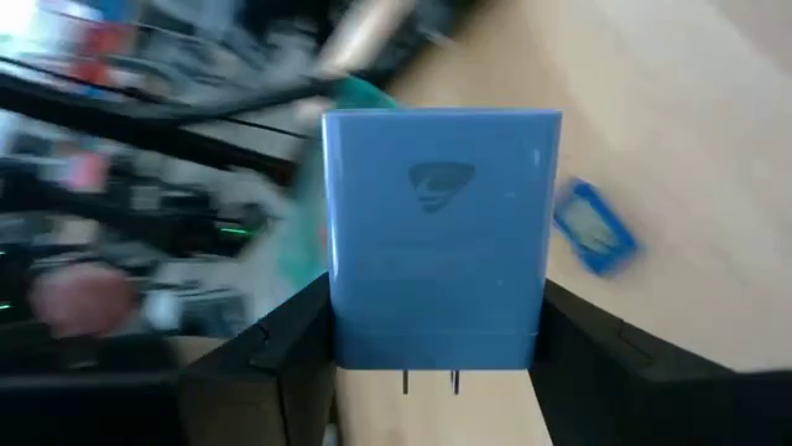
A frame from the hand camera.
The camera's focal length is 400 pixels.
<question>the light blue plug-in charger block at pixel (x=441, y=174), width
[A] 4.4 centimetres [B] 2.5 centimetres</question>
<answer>A</answer>
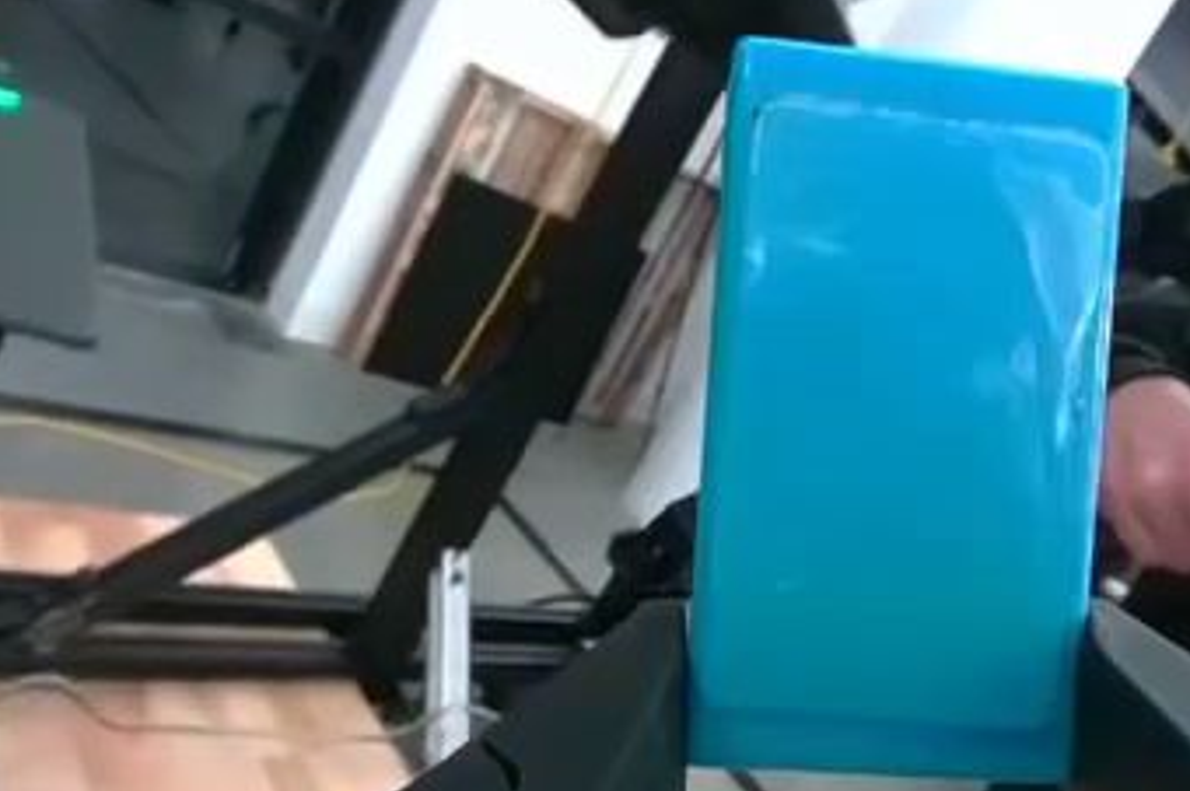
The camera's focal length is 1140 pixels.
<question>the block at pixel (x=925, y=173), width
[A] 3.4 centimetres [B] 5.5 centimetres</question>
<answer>A</answer>
